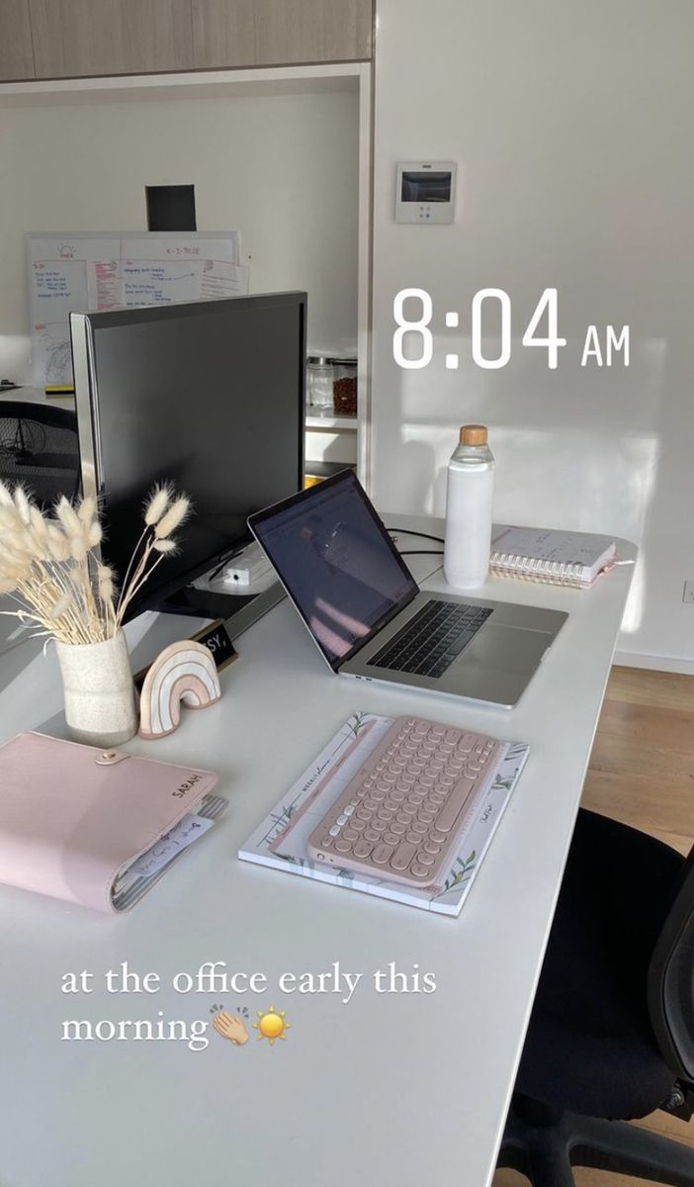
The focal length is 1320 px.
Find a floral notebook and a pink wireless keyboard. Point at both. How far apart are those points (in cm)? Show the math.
Floral notebook: at (328, 785), depth ≈ 127.1 cm
Pink wireless keyboard: at (409, 802), depth ≈ 123.2 cm
Offset in the image plane ≈ 7.7 cm
Depth offset = 127.1 - 123.2 = 3.9 cm
Total distance = sqrt(offset in the image plane^2 + depth offset^2) = sqrt(7.7^2 + 3.9^2) = 8.6 cm
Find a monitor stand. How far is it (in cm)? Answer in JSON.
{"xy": [223, 605], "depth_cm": 167.8}
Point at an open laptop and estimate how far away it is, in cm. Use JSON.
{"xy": [392, 603], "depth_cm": 165.3}
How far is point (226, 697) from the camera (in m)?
1.449
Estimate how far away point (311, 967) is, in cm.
108.3
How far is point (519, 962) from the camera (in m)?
1.091
